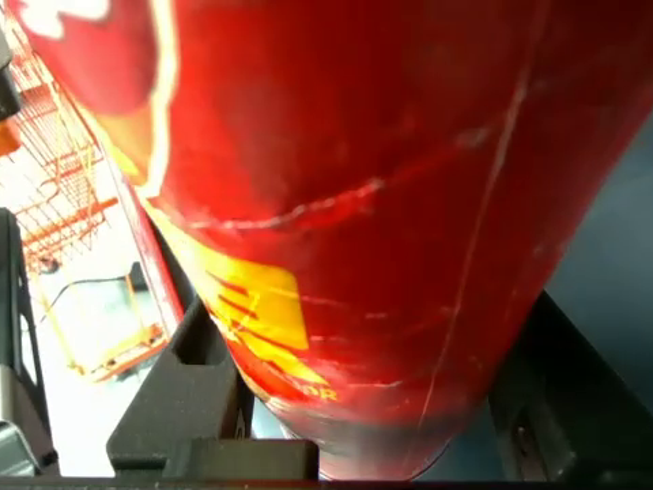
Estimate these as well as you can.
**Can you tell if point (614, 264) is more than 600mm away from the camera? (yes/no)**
No

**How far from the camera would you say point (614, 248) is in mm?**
About 255mm

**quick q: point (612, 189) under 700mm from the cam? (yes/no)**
Yes

